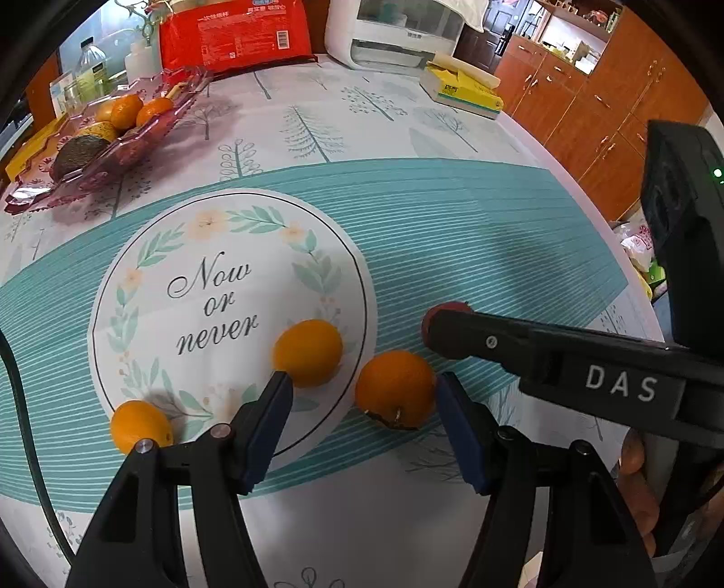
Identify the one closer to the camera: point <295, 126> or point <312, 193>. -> Point <312, 193>, it seems.
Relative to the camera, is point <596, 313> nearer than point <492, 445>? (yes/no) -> No.
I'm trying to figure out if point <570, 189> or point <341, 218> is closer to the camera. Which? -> Point <341, 218> sits closer.
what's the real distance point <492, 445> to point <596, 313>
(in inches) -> approx 10 inches
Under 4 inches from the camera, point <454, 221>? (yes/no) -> No.
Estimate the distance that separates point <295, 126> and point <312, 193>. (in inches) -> They're about 5 inches apart.
